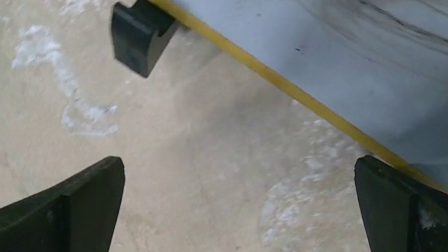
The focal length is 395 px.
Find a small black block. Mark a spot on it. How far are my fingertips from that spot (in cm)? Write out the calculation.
Where the fingertips would meet: pixel (238, 164), depth ≈ 15.0 cm
Small black block: pixel (141, 35), depth ≈ 13.2 cm
Forward = object depth - fingertip depth = 13.2 - 15.0 = -1.8 cm
Right of the fingertips ≈ -3.3 cm
Down from the fingertips ≈ -4.5 cm
Straight-line distance = √(forward² + right² + down²) = √((-1.8)² + (-3.3)² + (-4.5)²) = 5.9 cm
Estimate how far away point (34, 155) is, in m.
0.212
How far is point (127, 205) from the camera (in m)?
0.211
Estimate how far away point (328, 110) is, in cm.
15.2
